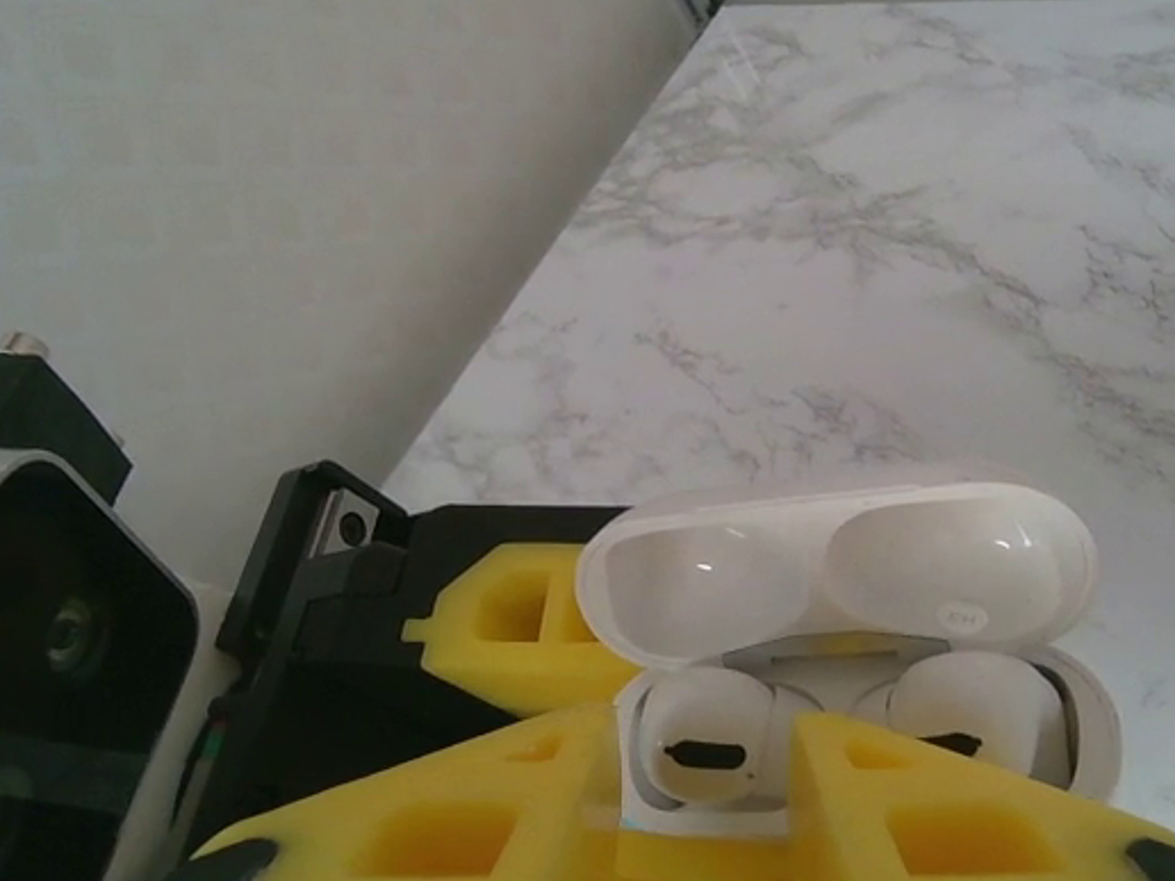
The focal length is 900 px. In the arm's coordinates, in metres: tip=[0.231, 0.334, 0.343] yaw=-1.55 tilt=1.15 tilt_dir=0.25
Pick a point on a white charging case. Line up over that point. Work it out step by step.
White charging case: pixel (1094, 736)
Spot straight below the gripper: (754, 775)
Gap right in the image: about 0.036 m
Gap up in the image: about 0.001 m
Image right, in the arm's axes = (cos(yaw), sin(yaw)) = (cos(-1.55), sin(-1.55)) = (0.021, -1.000)
Image up, in the arm's axes = (-sin(yaw), cos(yaw)) = (1.000, 0.021)
Move = gap right * image right + gap up * image up = 0.036 * (0.021, -1.000) + 0.001 * (1.000, 0.021) = (0.002, -0.036) m
Goal = tip + move = (0.231, 0.334) + (0.002, -0.036) = (0.233, 0.298) m
Length of the move = sqrt(0.002^2 + (-0.036)^2) = 0.036 m
Lined up to begin with (within 0.02 m)? 0.036 >= 0.02, so no
